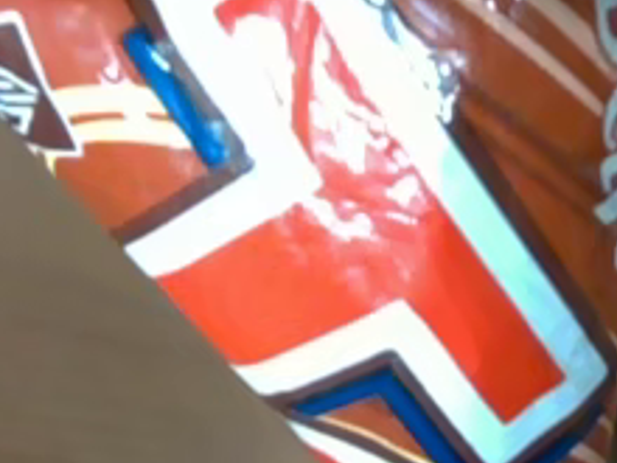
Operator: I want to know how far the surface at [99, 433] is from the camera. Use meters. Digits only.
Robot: 0.286
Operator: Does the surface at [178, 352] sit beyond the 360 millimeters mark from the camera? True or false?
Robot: false
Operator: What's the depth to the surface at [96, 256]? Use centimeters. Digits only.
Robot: 30.2
